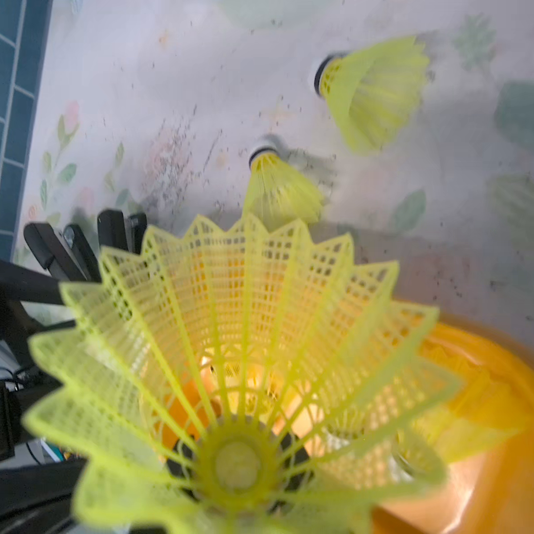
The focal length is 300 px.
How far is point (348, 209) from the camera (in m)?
0.235
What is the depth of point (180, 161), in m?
0.331
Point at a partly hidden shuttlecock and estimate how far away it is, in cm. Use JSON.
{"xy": [370, 82], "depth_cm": 21.0}
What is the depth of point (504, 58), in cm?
19.0
